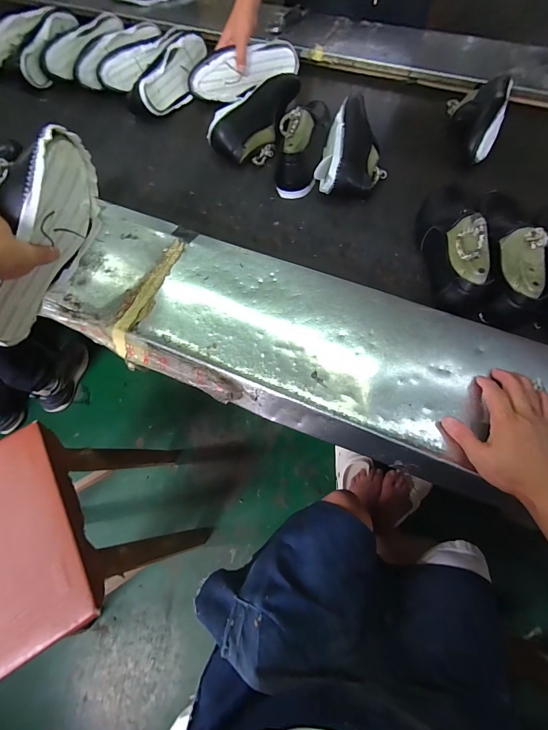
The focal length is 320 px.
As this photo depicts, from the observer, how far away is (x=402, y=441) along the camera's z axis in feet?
1.359

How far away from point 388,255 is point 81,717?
52.99 inches

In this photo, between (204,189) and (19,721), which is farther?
(19,721)

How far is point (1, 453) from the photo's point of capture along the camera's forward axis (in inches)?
24.14

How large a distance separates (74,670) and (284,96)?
155.5 cm

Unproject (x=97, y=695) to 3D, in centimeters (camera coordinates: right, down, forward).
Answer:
(-46.8, 87.6, 84.6)

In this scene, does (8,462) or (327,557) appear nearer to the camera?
(327,557)

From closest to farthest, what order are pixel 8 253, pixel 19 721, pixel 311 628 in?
pixel 8 253, pixel 311 628, pixel 19 721

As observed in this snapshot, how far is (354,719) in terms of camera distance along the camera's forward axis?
15.58 inches

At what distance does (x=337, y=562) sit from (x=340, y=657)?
114mm

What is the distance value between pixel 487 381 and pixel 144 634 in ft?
3.585

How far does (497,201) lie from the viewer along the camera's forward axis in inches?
23.33

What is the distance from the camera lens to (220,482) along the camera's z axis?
3.535 ft

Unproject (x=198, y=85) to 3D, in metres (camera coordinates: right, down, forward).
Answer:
(-0.184, -0.685, 0.782)

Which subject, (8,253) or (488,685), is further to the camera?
(488,685)

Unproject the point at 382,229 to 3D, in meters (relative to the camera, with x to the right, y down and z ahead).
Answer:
(0.215, -0.270, 0.636)

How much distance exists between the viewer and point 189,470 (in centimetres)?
108.6

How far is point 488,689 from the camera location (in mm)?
431

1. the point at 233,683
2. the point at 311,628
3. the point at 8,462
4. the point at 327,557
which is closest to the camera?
the point at 233,683

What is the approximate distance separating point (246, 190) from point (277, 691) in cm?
84.0

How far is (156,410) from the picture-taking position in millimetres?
1170

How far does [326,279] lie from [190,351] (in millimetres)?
249

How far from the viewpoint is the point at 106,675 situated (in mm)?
866
